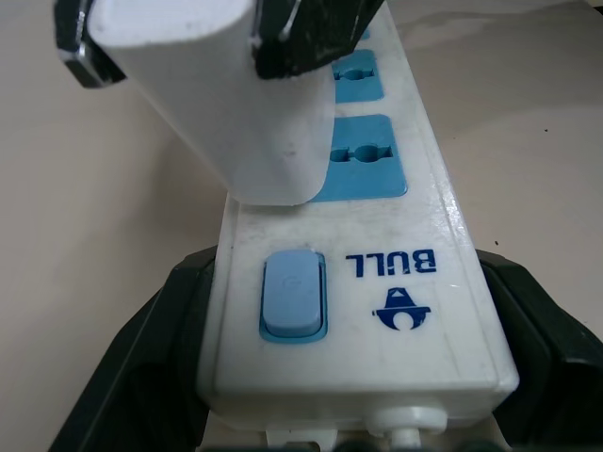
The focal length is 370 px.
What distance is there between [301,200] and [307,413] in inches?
1.65

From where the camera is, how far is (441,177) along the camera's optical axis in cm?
8.5

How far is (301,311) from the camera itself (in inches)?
2.58

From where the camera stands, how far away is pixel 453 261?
0.231ft

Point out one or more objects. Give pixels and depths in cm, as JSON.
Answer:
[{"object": "glossy white plastic power strip", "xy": [443, 282], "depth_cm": 6.7}]

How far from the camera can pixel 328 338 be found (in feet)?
0.213

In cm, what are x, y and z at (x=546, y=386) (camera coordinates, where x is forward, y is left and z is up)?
(5.9, -3.9, -2.6)

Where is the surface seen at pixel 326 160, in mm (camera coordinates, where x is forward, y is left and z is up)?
(80, -5, 14)

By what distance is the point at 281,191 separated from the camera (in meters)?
0.072

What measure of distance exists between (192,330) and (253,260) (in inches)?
0.71

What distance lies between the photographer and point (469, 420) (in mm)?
72

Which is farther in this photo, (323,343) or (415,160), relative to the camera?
(415,160)

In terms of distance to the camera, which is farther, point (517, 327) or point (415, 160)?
point (415, 160)

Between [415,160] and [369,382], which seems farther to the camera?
[415,160]

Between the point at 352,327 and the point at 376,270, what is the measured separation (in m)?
0.012

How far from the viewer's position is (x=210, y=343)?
2.65 inches

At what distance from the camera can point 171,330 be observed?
6.3cm

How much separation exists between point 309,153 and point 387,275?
2.7cm
